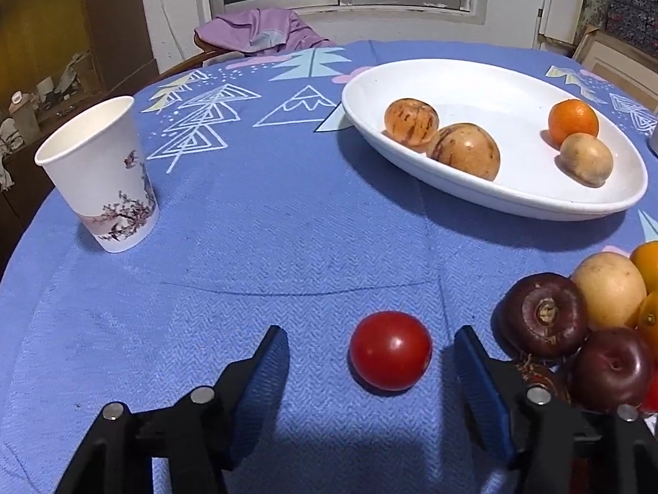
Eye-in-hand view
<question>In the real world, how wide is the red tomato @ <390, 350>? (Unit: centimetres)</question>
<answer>2.9 cm</answer>
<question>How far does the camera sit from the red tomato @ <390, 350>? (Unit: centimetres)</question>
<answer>10.8 cm</answer>
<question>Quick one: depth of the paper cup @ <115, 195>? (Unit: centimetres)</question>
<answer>14.2 cm</answer>
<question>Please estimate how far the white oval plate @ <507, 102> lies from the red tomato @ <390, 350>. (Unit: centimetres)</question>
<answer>29.8 cm</answer>
